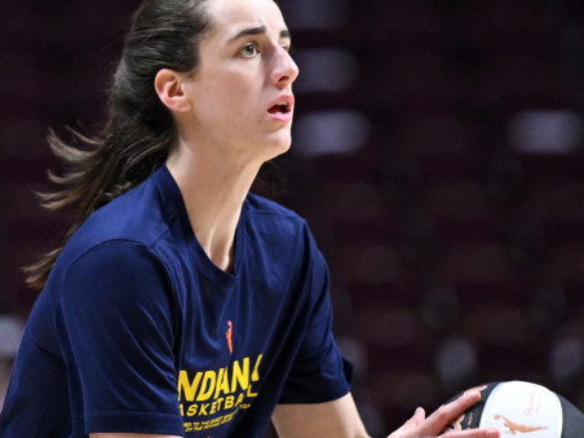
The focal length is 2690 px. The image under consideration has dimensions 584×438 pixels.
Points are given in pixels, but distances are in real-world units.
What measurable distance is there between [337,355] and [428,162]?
13.2 metres

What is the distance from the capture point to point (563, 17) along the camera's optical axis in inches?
871

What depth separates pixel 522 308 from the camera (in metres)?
17.5

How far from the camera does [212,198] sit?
5.24m

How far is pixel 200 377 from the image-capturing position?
514 centimetres

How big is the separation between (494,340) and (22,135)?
179 inches

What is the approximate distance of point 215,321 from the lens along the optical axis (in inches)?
206

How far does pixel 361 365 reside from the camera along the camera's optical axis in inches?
655

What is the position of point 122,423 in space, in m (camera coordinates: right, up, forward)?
(-0.29, -0.35, 4.61)

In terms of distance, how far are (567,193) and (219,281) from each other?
1400 cm

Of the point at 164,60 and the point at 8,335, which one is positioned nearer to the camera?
the point at 164,60

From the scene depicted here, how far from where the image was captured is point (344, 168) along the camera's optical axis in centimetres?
1908

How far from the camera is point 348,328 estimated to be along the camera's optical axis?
17.0 meters

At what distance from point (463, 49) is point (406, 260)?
3.58 m

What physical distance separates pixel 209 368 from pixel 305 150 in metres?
14.4

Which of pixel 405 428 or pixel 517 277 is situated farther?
pixel 517 277

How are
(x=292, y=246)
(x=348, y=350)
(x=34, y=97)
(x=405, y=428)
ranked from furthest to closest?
(x=34, y=97) → (x=348, y=350) → (x=292, y=246) → (x=405, y=428)

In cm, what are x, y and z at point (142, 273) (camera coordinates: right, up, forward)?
(-26, -10, 475)

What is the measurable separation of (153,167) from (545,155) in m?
14.2

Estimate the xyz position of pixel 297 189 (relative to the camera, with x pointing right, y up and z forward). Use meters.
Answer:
(0.04, 0.21, 18.85)

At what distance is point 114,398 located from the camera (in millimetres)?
4634

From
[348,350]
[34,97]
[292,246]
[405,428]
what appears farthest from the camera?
[34,97]

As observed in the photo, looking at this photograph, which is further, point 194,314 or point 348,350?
point 348,350
